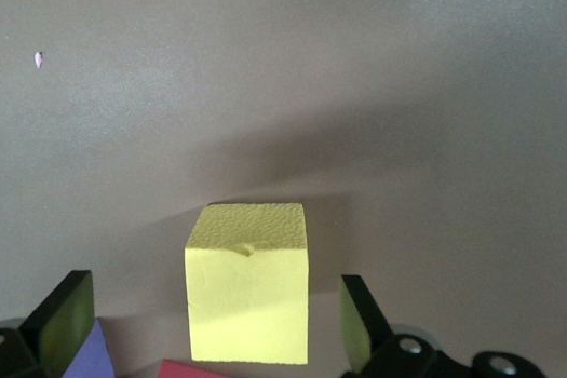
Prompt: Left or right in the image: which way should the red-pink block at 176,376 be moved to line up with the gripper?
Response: right

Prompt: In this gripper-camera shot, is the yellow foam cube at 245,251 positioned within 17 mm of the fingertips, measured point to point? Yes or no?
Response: no

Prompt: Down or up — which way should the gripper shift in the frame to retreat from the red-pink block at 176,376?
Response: up

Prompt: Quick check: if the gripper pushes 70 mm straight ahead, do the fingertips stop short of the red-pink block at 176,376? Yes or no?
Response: yes

